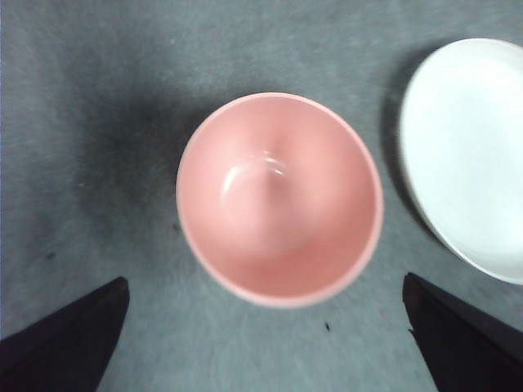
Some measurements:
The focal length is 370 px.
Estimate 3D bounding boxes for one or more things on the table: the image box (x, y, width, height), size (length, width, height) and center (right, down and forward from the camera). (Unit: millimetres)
- pink cup: [177, 92, 206, 215]; [121, 117, 55]; [7, 4, 237] mm

